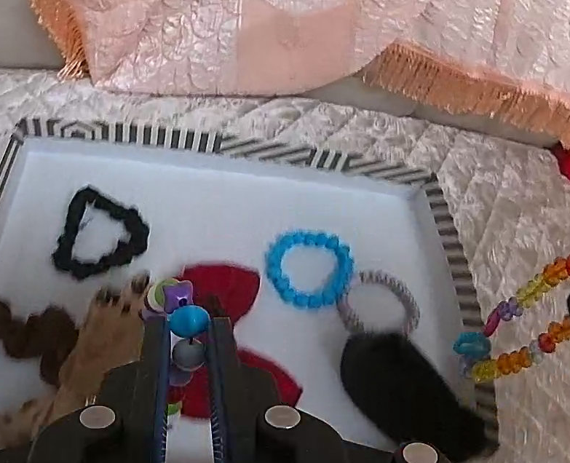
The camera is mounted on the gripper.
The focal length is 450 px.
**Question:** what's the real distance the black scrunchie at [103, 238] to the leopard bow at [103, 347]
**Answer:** 0.115 m

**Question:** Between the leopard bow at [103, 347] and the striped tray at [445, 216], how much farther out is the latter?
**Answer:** 0.164 m

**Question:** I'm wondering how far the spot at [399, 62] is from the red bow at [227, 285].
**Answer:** 0.268 m

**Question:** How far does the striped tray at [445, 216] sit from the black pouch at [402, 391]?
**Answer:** 0.158 m

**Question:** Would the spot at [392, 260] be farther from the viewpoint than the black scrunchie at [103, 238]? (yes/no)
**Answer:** Yes

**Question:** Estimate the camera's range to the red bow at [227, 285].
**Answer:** 0.270 m

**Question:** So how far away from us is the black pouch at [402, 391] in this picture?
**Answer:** 0.236 m

